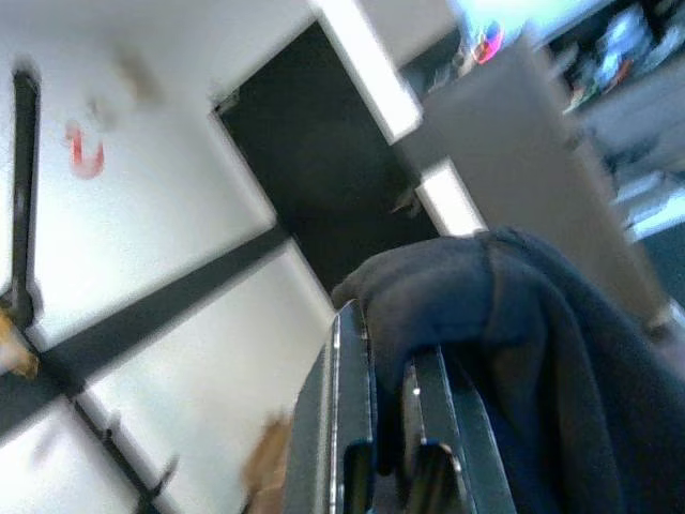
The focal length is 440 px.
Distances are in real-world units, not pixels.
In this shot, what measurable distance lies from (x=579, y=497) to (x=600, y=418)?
1.5cm

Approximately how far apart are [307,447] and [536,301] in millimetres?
51

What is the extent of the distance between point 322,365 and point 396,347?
0.014 metres

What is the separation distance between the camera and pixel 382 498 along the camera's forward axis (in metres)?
0.076

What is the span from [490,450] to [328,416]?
0.084 feet

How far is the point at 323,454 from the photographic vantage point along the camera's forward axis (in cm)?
6.7

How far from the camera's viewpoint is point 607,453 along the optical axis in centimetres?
8.2

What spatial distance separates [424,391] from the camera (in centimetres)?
7.1

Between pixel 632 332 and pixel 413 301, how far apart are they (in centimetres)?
5.1

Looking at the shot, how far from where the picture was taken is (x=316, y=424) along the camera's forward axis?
0.233 ft

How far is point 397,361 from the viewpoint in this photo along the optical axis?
77mm

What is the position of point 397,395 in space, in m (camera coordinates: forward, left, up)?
(0.076, -0.010, -0.024)

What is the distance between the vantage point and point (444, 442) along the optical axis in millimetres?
66

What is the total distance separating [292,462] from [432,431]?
0.023 m

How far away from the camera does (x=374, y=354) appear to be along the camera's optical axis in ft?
0.257

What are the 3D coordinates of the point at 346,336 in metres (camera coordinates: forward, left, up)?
(0.083, -0.001, -0.015)

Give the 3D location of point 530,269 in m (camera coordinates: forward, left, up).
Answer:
(0.088, -0.038, -0.003)

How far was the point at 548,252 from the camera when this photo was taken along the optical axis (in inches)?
3.82
